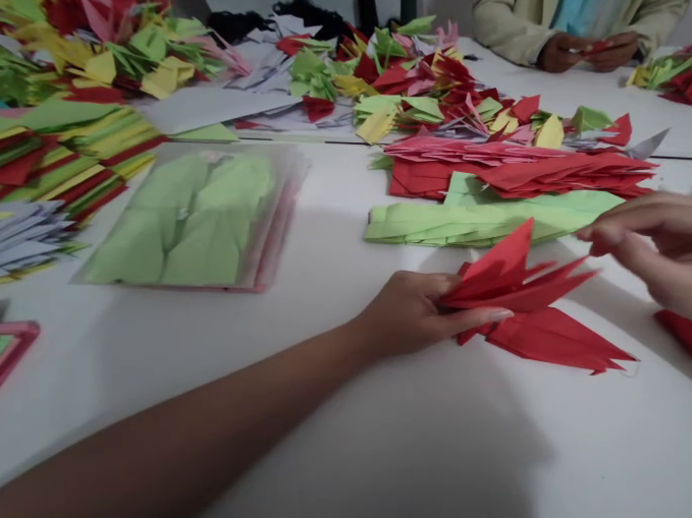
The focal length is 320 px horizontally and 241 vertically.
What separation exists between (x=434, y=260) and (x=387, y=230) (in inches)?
2.51

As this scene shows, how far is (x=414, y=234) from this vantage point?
328 mm

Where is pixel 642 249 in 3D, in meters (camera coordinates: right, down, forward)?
(0.154, -0.008, 0.137)

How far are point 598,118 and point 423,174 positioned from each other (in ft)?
0.881

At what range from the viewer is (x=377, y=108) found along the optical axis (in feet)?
1.469

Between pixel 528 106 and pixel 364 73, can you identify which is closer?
pixel 528 106

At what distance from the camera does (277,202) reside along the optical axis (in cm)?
36.7

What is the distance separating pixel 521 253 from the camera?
214mm

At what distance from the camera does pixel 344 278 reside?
32.0 centimetres

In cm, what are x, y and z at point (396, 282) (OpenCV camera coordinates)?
(3.6, 2.3, 23.6)

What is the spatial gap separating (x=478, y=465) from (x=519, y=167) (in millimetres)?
345

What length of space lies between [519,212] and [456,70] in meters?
0.341

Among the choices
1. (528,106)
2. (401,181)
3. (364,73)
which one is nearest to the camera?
(401,181)

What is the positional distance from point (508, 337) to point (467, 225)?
15.2 centimetres

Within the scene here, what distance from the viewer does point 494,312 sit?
0.217 metres

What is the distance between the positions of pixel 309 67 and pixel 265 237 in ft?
1.412

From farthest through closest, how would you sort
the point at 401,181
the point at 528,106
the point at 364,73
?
the point at 364,73 → the point at 528,106 → the point at 401,181

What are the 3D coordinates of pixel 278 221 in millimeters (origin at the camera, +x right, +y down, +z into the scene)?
(-65, -50, 362)

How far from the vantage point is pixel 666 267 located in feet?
0.433

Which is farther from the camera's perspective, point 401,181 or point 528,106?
point 528,106

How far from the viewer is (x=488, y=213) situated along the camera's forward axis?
0.307 metres

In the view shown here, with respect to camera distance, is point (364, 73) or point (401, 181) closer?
point (401, 181)

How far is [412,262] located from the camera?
1.063 feet
